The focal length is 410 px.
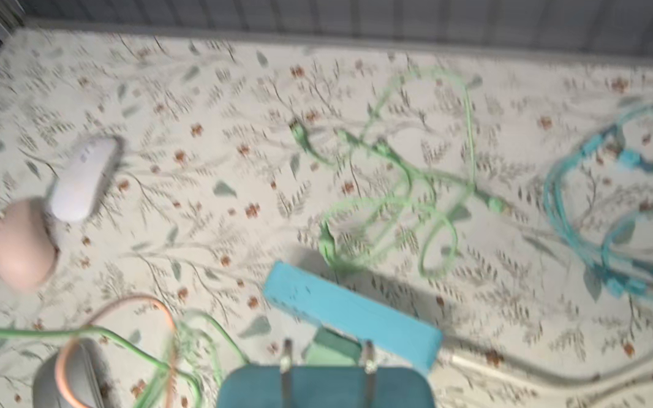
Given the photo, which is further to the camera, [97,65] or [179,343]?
[97,65]

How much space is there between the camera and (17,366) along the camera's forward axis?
1.347 ft

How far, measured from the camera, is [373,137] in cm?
48.4

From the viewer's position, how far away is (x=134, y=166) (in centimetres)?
51.8

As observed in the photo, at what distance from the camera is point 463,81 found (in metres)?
0.505

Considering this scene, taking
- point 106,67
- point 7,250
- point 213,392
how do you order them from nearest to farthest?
point 213,392, point 7,250, point 106,67

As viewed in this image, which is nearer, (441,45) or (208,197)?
(208,197)

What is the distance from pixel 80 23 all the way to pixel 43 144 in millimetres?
252

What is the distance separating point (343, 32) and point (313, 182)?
0.230 m

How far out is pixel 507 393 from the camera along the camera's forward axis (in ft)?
1.082

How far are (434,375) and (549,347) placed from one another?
101 mm

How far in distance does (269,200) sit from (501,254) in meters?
0.248

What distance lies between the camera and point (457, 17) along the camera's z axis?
0.522 metres

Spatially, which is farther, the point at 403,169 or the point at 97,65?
the point at 97,65

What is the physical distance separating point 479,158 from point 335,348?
248 millimetres

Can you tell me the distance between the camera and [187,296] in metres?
0.420

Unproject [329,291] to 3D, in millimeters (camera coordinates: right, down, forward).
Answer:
(3, 70, 344)

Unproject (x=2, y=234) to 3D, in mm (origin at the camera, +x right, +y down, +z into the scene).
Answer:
(-354, 33, 453)

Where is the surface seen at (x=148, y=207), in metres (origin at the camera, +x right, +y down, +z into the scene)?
(-0.207, 0.006, 0.485)

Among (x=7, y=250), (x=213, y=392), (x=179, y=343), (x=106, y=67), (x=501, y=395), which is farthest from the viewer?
(x=106, y=67)

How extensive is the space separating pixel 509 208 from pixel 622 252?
0.343 feet

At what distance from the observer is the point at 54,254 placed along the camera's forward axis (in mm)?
466

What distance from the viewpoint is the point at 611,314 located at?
348mm
